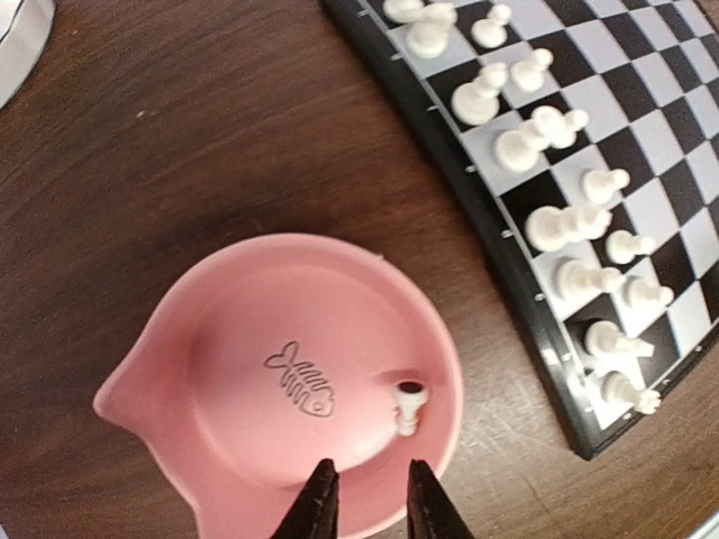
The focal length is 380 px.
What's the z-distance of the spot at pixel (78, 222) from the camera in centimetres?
16.5 cm
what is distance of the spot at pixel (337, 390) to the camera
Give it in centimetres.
15.9 cm
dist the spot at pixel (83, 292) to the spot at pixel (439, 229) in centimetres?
19.0 cm
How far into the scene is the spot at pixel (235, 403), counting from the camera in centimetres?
15.8 cm
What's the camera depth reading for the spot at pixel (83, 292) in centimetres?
16.5 cm
